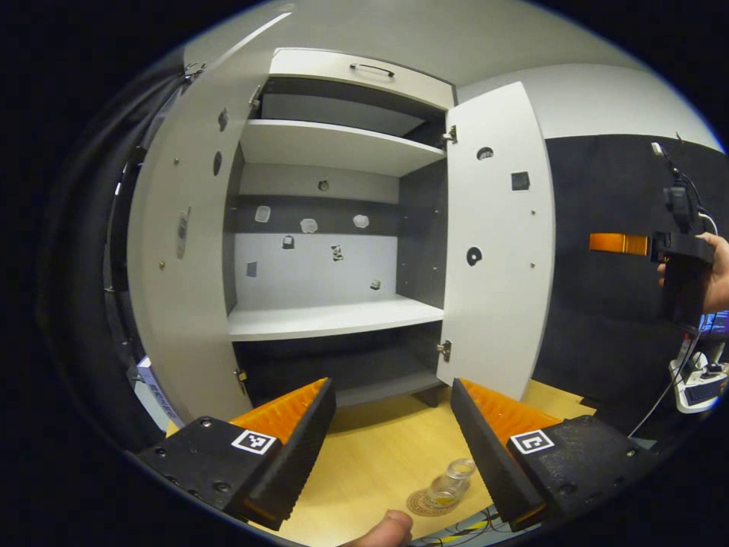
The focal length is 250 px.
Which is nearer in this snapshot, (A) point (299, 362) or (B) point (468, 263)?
(B) point (468, 263)

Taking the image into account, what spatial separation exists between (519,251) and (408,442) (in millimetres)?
522

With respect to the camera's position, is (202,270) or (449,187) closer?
(202,270)

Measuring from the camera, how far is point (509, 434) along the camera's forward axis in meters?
0.07

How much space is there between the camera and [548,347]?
847 millimetres

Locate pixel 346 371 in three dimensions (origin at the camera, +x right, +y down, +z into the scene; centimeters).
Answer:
(-5.3, 29.1, 58.8)

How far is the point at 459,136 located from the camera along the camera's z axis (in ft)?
1.47

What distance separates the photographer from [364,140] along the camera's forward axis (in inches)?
18.04

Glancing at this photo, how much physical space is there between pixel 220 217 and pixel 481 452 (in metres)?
0.40

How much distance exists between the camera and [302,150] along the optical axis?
0.51m

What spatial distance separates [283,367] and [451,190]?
2.156 feet

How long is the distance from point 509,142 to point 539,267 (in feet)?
0.89

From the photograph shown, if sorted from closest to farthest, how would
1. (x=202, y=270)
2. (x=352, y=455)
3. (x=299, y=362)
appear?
(x=202, y=270)
(x=352, y=455)
(x=299, y=362)

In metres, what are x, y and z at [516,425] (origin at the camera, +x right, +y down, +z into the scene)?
(0.065, 0.078, 0.072)

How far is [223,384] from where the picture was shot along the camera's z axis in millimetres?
247

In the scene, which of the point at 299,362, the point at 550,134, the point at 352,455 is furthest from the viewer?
the point at 550,134

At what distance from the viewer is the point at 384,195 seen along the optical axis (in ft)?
2.35

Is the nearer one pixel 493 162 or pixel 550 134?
pixel 493 162

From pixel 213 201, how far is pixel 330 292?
0.47 m

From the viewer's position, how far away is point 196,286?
0.21m

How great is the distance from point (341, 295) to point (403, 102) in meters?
0.63

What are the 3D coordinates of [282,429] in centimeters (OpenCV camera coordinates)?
(-4.0, 7.8, 8.3)

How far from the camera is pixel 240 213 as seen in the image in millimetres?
571
